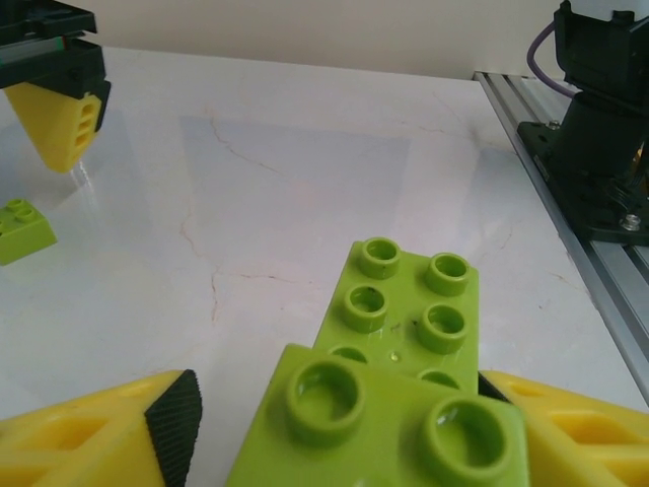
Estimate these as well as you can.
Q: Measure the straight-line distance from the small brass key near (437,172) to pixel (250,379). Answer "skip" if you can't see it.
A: skip
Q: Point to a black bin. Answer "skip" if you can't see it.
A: skip
Q: Any idea how far pixel (68,183) is from pixel (522,125)?
A: Around 44.2 centimetres
Q: Determine whether the loose brick near (20,228) or pixel (426,26) is closer to the camera. Answer "skip" if you can't see it.
A: The loose brick near (20,228)
